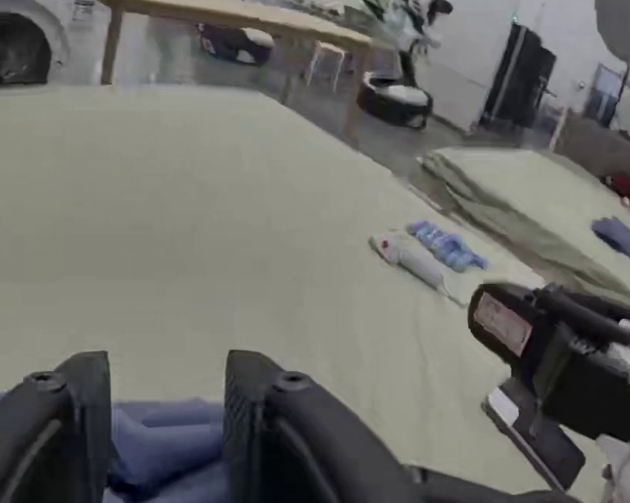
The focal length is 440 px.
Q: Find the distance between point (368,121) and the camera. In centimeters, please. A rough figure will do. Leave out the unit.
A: 382
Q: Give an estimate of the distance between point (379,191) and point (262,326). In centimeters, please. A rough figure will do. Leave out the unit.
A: 51
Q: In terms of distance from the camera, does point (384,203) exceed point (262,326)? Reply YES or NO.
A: YES
